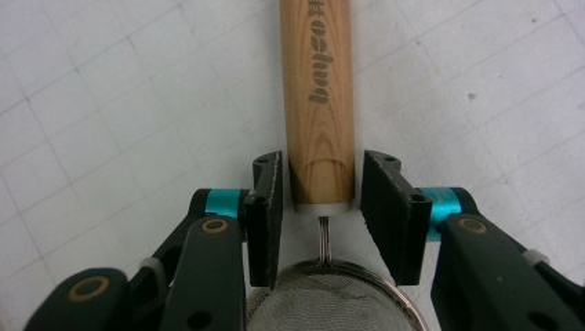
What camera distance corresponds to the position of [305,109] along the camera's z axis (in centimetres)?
8.4

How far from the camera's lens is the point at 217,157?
0.109 metres

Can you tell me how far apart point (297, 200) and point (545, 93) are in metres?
0.093

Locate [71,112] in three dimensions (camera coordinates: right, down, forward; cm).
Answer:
(-8.5, -2.1, 11.4)

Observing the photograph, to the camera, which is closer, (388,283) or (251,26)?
(388,283)

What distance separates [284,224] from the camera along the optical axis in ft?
0.351

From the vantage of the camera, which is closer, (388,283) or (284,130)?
(388,283)

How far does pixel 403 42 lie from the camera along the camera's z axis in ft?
0.347

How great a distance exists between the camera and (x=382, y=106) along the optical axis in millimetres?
105

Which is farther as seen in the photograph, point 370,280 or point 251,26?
point 251,26

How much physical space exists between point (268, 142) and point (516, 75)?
89mm

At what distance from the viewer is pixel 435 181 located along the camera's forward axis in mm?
103

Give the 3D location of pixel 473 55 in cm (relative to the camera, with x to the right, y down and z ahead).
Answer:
(6.4, -3.8, 10.4)

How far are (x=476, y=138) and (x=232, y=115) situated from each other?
0.086 metres

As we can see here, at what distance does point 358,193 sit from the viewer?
0.098m

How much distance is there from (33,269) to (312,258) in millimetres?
106

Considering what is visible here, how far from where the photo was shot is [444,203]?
6.8cm
